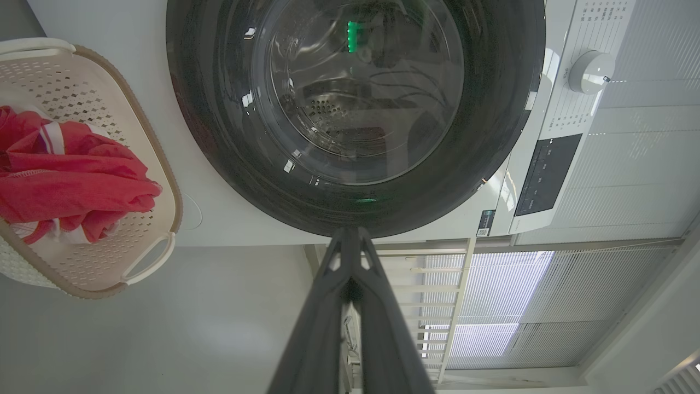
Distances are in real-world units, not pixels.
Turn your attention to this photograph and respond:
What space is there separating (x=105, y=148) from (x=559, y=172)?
25.94 inches

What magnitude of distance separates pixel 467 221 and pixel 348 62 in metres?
0.353

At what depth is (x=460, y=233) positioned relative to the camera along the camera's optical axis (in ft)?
1.713

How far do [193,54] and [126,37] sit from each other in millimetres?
116

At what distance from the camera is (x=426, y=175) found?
422 millimetres

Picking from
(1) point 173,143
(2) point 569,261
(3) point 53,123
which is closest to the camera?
(3) point 53,123

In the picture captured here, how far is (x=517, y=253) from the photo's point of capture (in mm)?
1641

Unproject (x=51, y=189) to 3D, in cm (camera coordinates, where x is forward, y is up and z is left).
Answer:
(26.1, 0.0, 30.3)

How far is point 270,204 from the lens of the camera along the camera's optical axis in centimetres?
45.0

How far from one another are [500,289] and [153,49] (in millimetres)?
2128

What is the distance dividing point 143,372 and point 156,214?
0.341 metres

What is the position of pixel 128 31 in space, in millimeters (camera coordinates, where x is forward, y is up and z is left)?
(352, 215, 299)

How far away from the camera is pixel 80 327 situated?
1.316ft

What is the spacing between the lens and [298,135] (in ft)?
1.494

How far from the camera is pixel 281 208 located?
45.2 cm

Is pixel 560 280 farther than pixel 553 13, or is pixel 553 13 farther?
pixel 560 280

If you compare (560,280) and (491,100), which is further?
(560,280)

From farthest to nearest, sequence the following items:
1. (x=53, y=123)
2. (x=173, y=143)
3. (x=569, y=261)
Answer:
1. (x=569, y=261)
2. (x=173, y=143)
3. (x=53, y=123)

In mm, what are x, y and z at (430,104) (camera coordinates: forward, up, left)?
(407, 128, -126)

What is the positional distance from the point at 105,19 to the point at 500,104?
54.1cm

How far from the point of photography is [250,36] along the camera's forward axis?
1.176 ft

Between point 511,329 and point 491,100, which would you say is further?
point 511,329

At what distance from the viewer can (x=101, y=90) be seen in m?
0.363
